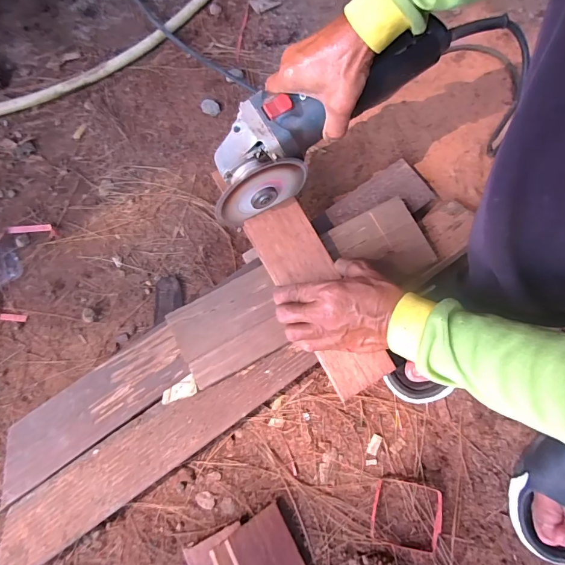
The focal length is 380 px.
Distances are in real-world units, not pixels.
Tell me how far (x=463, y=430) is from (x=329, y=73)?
42.2 centimetres

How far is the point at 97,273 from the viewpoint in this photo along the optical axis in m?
0.516

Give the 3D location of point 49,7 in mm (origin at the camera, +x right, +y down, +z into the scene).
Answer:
(-379, -448, 621)

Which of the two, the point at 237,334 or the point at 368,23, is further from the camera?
the point at 237,334

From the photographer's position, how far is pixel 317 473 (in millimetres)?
450

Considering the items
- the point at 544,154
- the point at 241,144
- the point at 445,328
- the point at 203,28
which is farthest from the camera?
the point at 203,28

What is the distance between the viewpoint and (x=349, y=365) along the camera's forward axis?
390 millimetres

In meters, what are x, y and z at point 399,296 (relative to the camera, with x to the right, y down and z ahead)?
(0.108, 0.012, 0.352)

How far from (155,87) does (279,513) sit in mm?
594

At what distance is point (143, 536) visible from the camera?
0.432 m

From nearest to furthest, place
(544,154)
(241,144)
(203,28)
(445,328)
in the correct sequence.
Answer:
(544,154) → (445,328) → (241,144) → (203,28)

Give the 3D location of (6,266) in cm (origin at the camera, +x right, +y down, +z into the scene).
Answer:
(-36.7, -2.2, 51.7)

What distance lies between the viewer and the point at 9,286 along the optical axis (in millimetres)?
512

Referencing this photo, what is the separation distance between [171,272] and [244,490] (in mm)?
281

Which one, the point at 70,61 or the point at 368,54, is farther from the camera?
the point at 70,61

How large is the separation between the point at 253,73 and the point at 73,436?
53.3cm

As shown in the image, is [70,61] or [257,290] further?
[70,61]

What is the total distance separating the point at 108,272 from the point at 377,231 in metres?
0.354

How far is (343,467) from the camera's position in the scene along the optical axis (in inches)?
17.55

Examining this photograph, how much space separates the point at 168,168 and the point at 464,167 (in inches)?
16.11

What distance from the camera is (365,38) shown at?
0.320 metres

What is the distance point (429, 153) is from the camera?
534 millimetres

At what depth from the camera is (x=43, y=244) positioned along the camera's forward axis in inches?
20.66
